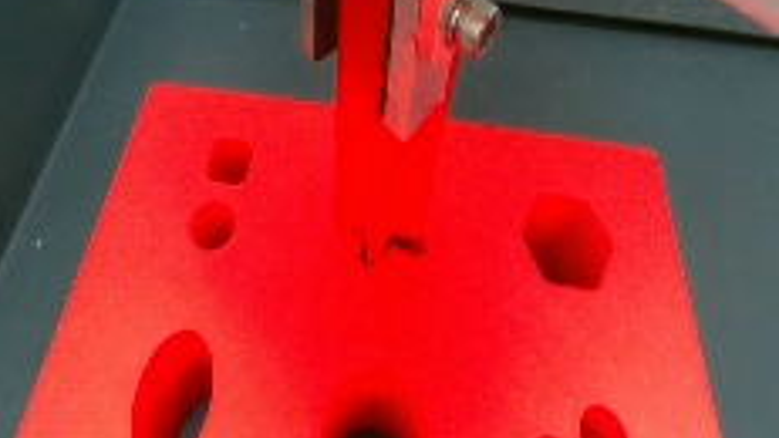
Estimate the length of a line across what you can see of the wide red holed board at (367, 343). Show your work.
Real span ≈ 22.7 cm
Edge pixels: (54, 341), (698, 347)
Span in pixels = sqrt((698 - 54)^2 + (347 - 341)^2) = 644 px
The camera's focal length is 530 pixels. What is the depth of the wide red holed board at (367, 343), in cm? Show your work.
Depth = focal length * real span / span in pixels = 530 * 22.7 / 644 = 18.7 cm
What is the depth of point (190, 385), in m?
0.213
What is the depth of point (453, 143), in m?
0.228
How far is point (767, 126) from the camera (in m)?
0.294
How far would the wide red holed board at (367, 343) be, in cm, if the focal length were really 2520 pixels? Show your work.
Depth = focal length * real span / span in pixels = 2520 * 22.7 / 644 = 88.8 cm
